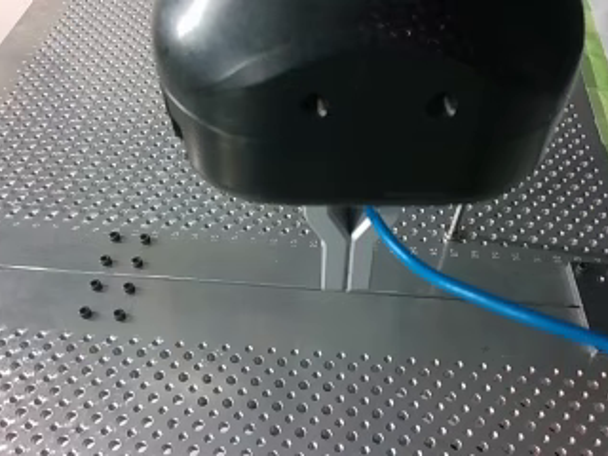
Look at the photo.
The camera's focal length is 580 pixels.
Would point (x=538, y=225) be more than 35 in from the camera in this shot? no
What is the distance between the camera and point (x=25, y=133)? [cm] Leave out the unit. 68.1
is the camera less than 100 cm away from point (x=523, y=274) yes
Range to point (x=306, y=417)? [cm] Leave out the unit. 45.3
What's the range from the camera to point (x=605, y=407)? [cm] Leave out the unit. 46.3
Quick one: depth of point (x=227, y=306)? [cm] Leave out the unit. 52.3
